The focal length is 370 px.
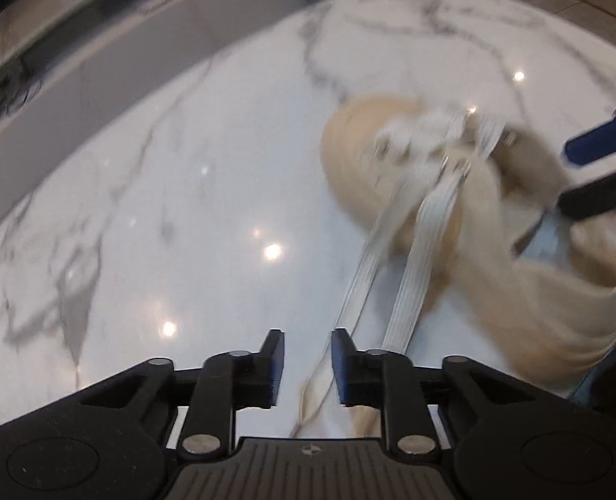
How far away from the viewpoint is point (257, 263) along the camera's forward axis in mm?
269

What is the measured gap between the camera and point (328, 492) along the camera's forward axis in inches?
1.77

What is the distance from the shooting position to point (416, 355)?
0.209 m

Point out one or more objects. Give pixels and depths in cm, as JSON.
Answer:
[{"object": "shoe", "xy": [459, 218], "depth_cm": 16.4}]

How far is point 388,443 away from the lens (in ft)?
0.199

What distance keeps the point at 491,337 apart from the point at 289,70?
36.6 cm

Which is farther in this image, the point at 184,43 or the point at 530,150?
the point at 184,43

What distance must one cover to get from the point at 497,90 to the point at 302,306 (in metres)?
0.292

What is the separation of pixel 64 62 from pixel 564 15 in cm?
218.0

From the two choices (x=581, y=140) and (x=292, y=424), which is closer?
(x=581, y=140)

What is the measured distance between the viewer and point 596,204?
0.434 feet

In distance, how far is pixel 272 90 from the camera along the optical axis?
387 millimetres

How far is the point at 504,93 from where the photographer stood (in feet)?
1.021

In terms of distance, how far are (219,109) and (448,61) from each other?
26.8cm

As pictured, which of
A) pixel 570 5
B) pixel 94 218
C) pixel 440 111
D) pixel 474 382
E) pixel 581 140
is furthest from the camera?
pixel 570 5

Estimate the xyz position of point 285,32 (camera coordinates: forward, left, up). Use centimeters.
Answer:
(47.0, 3.3, 31.9)

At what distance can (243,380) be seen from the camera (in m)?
0.103

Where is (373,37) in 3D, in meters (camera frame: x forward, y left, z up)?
(0.412, -0.085, 0.275)
